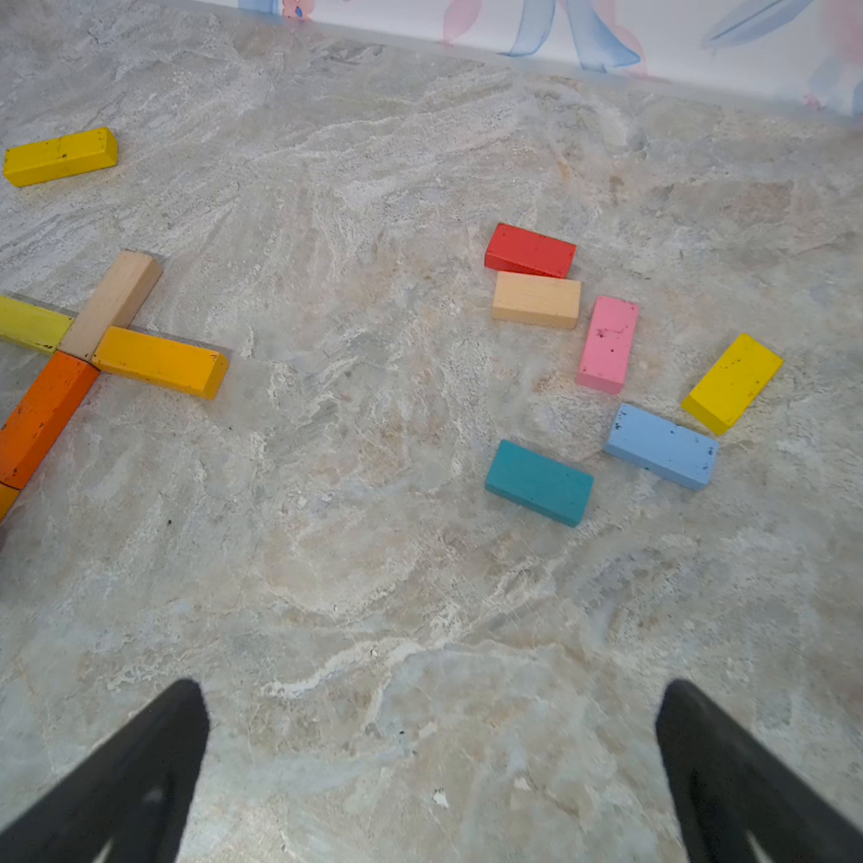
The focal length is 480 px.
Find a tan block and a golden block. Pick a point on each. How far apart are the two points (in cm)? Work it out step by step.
Tan block: pixel (113, 301), depth ≈ 35.7 cm
Golden block: pixel (161, 361), depth ≈ 33.6 cm
Difference in the image plane ≈ 6.5 cm
Depth difference = 35.7 - 33.6 = 2.1 cm
Straight-line distance = √(difference in the image plane² + depth difference²) = √(6.5² + 2.1²) = 6.8 cm
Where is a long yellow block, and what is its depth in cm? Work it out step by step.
Pixel: (61, 157)
Edges: (3, 171), (117, 144)
Size in the image = √((117 - 3)² + (171 - 144)²) = 117 px
Actual size ≈ 9.7 cm
Depth = focal length · actual size / size in the image = 480 · 9.7 / 117 = 39.8 cm
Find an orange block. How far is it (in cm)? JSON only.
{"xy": [39, 420], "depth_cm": 32.6}
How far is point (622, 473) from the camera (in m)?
0.31
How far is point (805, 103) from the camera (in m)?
0.43
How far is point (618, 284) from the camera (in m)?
0.36
